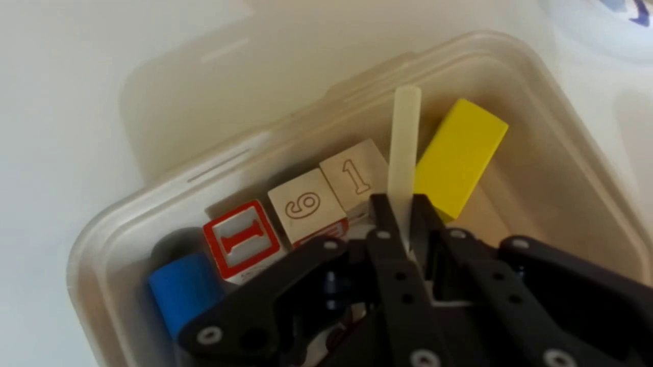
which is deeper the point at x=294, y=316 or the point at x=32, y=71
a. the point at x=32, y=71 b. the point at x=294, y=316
a
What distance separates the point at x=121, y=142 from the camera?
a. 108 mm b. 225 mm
b
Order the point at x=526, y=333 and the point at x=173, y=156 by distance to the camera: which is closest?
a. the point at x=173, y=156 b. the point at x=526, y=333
b
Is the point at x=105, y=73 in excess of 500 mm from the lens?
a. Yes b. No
b
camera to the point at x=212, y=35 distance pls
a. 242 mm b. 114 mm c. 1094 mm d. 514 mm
a
